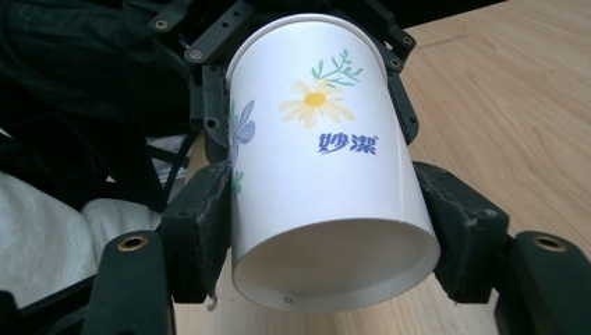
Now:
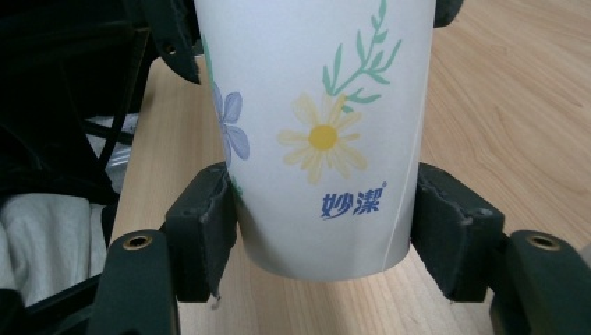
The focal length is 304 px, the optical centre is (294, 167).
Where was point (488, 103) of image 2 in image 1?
[527, 125]
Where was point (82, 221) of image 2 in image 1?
[145, 225]
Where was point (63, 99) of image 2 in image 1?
[134, 120]
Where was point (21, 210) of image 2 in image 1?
[98, 211]
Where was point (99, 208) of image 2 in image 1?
[158, 215]
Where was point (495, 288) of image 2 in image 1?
on the gripper
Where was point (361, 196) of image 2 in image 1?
moved
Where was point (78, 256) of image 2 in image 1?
hidden
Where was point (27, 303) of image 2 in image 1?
hidden
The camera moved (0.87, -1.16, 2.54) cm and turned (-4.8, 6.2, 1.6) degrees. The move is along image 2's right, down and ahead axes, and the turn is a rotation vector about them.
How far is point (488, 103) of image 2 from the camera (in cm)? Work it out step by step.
In image 1: (527, 125)
Lens distortion: small
Without the rotation = (527, 125) rotated by (4.8, -6.2, -1.6) degrees = (480, 97)
Parallax in x = 480 − 488 = -8 px, too small to triangulate
Estimated depth ≈ 27.4 cm
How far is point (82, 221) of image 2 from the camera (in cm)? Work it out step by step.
In image 1: (145, 225)
Lens distortion: small
Without the rotation = (145, 225) rotated by (4.8, -6.2, -1.6) degrees = (106, 206)
Parallax in x = 106 − 82 = 24 px
Pixels from centre = 106 − 294 = -188 px
Depth = (focal length × move right − pixels from centre × move ahead) / parallax = (304 × 0.87 − (-188) × 2.54) / 24 = (264.48 − (-477.52)) / 24 = 742 / 24 = 30.9 cm
